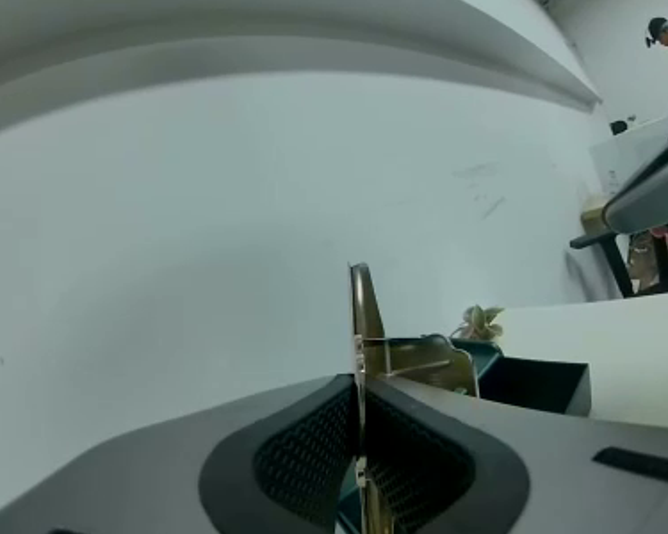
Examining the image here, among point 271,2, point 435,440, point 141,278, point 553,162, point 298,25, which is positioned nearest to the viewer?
point 435,440

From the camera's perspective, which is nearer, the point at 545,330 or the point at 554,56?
the point at 545,330

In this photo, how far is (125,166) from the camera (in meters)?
0.27

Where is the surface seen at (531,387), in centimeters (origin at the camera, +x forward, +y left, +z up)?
(24.2, -21.4, -13.8)

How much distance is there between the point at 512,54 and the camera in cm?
75.1

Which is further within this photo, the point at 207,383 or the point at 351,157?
the point at 351,157

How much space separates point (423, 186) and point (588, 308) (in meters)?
0.37

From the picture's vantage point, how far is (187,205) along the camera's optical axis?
11.92 inches

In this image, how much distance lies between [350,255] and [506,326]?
31.9 centimetres

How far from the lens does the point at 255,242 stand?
1.090 feet

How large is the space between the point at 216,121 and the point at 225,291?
23.3cm

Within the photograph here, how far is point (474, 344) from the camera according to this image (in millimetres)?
307

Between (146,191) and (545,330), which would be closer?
(146,191)

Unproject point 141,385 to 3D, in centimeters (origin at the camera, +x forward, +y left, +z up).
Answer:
(25.6, 21.3, -13.4)

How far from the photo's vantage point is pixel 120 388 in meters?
0.24

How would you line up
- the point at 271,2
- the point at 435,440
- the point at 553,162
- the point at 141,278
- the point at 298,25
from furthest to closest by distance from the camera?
the point at 553,162 → the point at 298,25 → the point at 271,2 → the point at 141,278 → the point at 435,440

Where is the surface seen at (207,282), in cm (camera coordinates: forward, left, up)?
(30.3, 14.8, -1.9)

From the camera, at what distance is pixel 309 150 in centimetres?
38.4

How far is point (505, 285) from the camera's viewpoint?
0.54 m

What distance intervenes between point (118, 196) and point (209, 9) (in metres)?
0.36

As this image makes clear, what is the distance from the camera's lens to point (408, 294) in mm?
420

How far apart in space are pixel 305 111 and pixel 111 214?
0.32 meters

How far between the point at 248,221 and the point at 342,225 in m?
0.14
